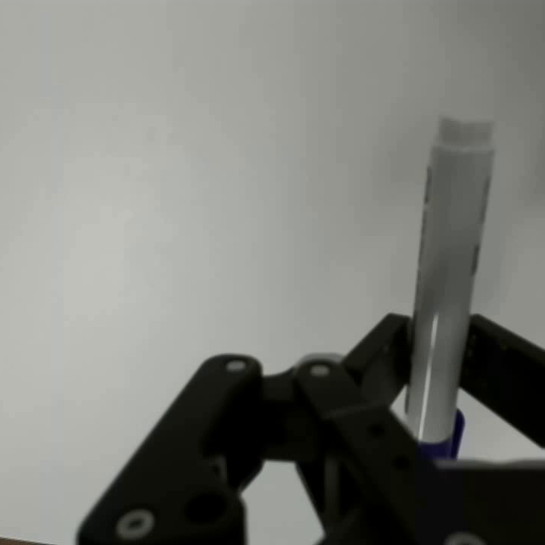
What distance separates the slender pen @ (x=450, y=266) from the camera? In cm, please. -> 14.4 centimeters
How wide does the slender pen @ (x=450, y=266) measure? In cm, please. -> 1.5 centimeters
